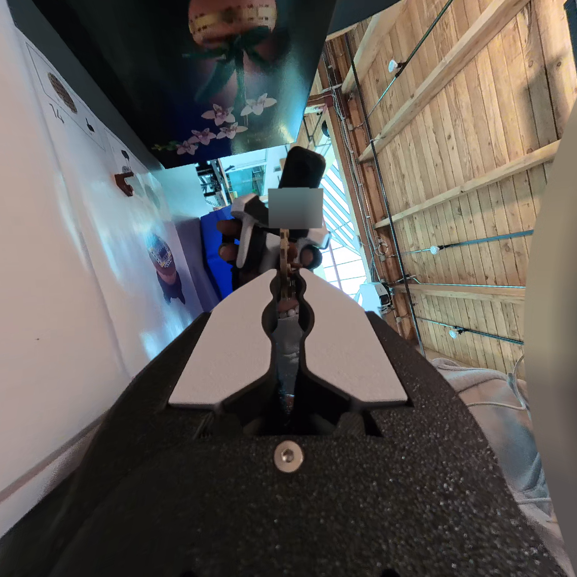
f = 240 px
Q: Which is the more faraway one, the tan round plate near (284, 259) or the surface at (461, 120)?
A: surface at (461, 120)
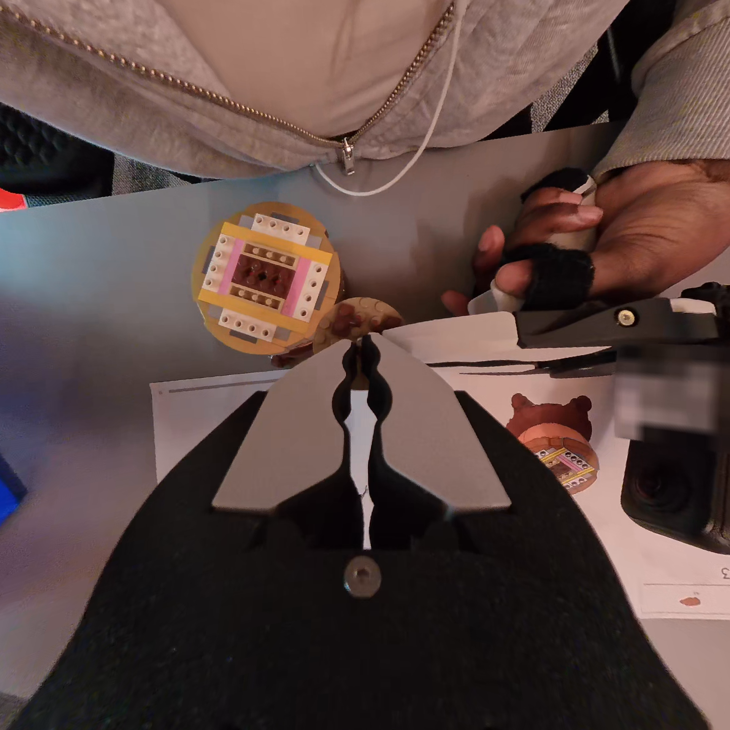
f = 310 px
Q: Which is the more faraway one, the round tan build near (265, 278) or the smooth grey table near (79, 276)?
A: smooth grey table
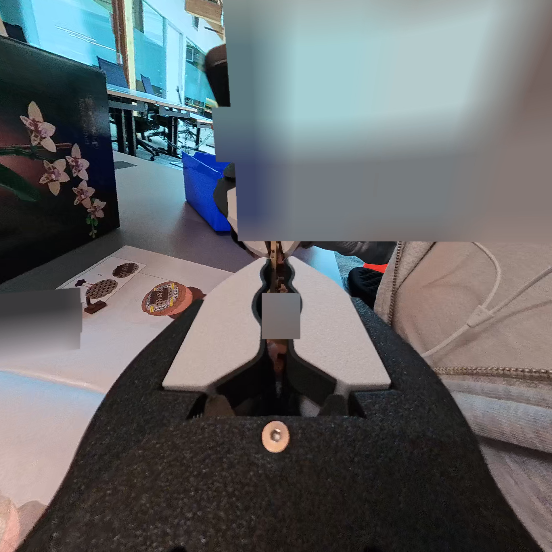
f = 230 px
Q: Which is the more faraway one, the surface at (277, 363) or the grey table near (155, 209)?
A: grey table near (155, 209)
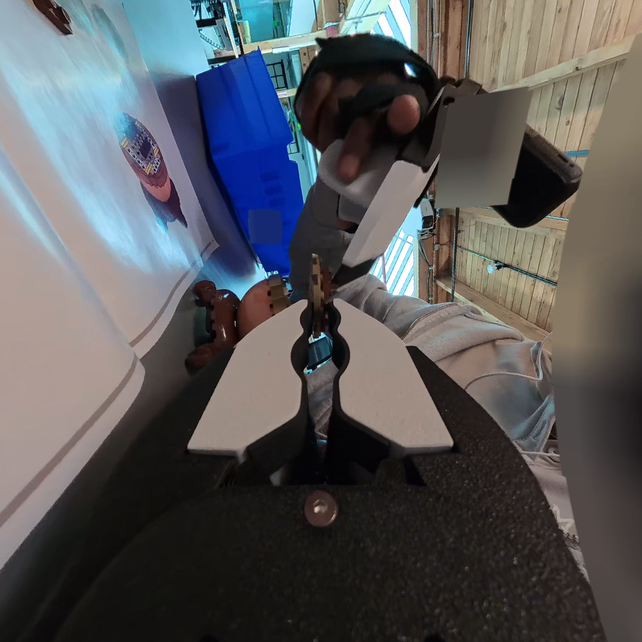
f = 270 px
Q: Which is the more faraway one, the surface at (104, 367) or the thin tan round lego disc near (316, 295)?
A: thin tan round lego disc near (316, 295)
